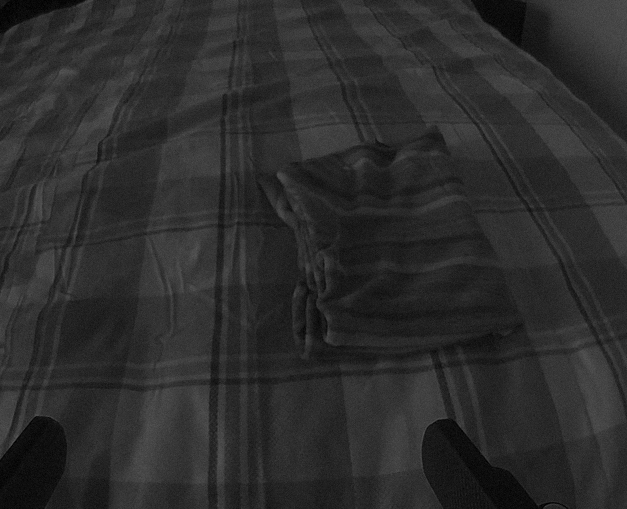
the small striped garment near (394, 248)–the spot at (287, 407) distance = 17 cm.
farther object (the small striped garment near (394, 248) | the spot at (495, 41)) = The spot at (495, 41).
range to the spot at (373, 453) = 27 cm.
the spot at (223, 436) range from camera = 28 cm.
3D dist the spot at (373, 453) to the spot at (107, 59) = 95 cm.
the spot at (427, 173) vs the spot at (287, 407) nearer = The spot at (287, 407).
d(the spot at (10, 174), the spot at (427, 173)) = 56 cm.
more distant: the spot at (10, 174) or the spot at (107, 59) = The spot at (107, 59).
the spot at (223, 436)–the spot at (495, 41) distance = 98 cm.
